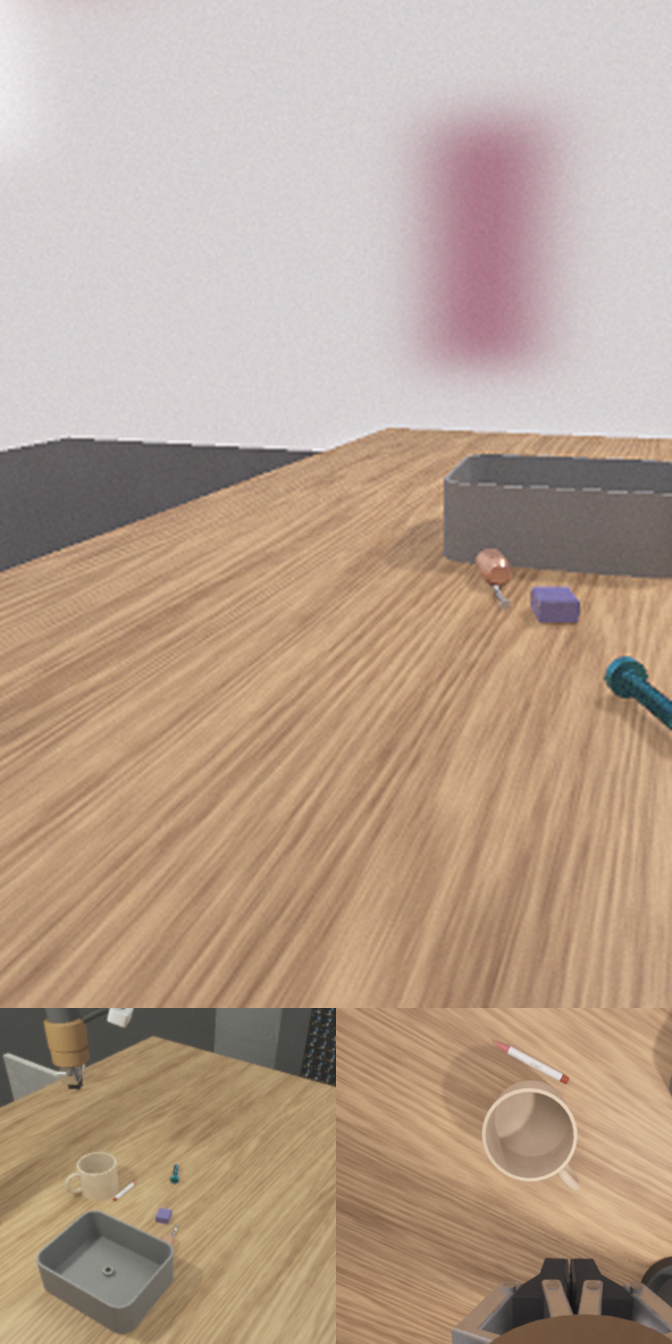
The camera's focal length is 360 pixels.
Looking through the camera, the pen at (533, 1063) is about 37.1 centimetres away.
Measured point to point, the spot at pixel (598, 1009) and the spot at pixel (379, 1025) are 22.0 centimetres apart.
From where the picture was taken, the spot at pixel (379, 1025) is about 38.2 centimetres away.
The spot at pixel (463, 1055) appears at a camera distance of 38.3 centimetres.
